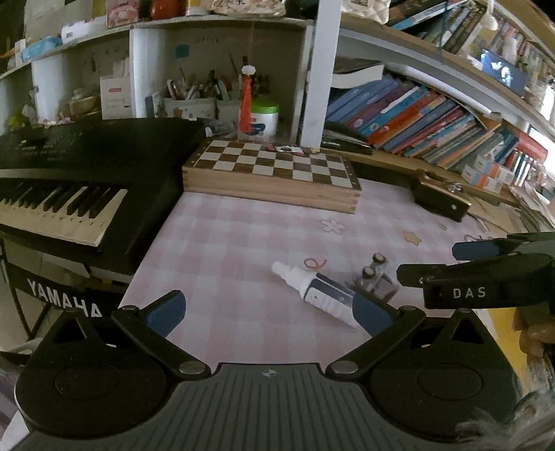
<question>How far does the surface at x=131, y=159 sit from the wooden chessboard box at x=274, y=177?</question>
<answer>About 0.26m, straight-line.</answer>
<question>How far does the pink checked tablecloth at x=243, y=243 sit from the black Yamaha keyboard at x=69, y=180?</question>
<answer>About 0.36m, straight-line.</answer>
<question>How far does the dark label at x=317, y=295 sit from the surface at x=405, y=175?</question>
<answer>About 0.43m, straight-line.</answer>
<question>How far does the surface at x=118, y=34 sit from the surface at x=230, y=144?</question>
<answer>About 0.64m, straight-line.</answer>
